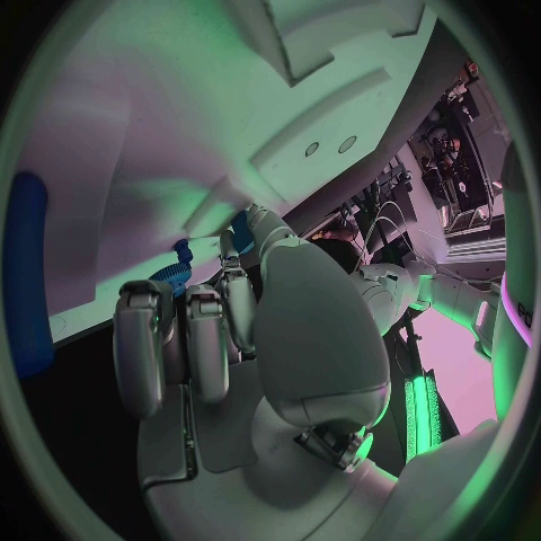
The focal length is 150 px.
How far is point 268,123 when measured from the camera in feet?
0.22

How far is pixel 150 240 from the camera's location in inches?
3.59

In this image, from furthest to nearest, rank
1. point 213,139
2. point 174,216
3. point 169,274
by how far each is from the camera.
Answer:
point 169,274 > point 174,216 > point 213,139

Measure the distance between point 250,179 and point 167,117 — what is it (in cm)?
7.4

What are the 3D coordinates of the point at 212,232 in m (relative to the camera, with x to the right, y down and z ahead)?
(-0.049, -0.027, 0.130)

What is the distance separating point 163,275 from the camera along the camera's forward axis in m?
0.14

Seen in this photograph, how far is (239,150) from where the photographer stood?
3.01 inches

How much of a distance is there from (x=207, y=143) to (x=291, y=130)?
0.05 metres

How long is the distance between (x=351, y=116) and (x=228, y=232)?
13.1cm

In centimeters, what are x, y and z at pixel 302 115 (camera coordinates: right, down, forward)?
(2.2, -7.5, 7.3)

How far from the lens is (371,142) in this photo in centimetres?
13.7

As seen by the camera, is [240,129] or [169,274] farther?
[169,274]

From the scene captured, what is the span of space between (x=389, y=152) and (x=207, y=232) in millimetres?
394

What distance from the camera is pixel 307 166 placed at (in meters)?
0.12

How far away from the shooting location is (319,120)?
0.07 meters

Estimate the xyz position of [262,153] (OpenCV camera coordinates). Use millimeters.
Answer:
(-3, -59, 87)

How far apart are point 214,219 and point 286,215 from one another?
0.585 ft

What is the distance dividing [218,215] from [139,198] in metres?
0.06

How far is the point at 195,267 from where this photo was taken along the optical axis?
0.680 ft

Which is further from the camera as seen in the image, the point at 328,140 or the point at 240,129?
the point at 328,140

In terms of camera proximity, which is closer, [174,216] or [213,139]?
[213,139]

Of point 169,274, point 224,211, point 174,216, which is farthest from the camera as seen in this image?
point 169,274

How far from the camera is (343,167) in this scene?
0.563 ft
